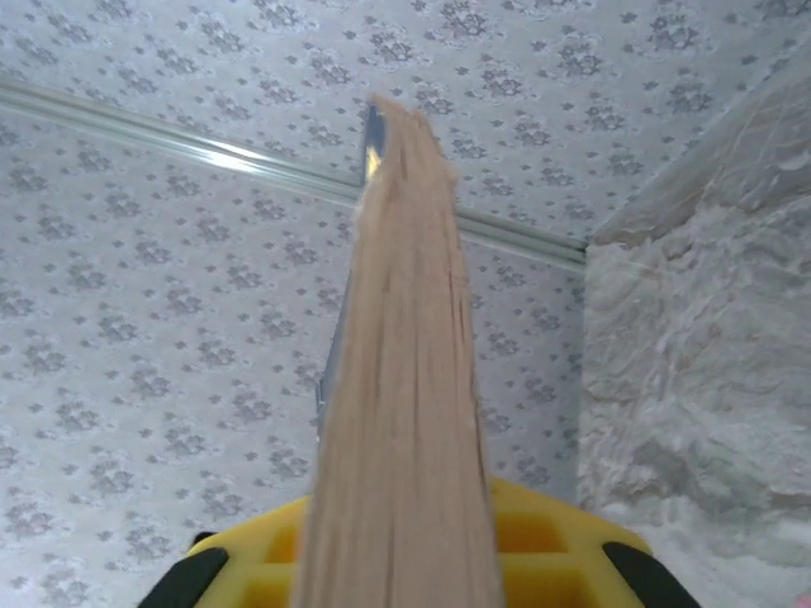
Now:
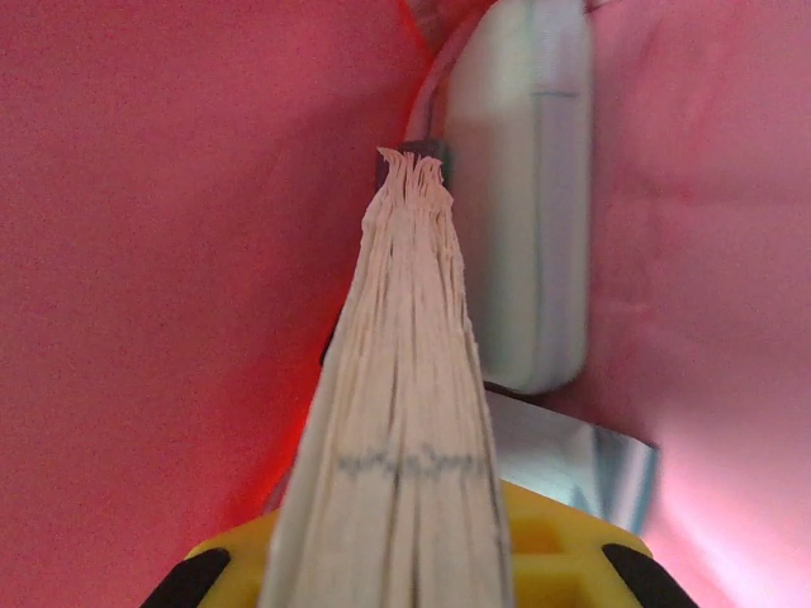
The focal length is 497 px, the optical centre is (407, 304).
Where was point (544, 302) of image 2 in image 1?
out of view
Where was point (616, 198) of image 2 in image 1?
out of view
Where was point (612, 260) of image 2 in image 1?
out of view
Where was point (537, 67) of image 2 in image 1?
out of view
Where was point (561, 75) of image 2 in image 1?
out of view
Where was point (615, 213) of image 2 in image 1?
out of view
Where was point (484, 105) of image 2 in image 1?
out of view
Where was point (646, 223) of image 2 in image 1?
out of view
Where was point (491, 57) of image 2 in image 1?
out of view
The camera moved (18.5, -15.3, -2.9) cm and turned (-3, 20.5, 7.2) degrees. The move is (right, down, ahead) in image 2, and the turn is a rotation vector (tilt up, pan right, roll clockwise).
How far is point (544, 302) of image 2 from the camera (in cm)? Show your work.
Match in image 1: out of view, so can't triangulate
Depth by eye ≈ 20.8 cm
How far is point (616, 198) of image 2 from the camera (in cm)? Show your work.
Match in image 1: out of view, so can't triangulate
Depth by eye ≈ 21.3 cm
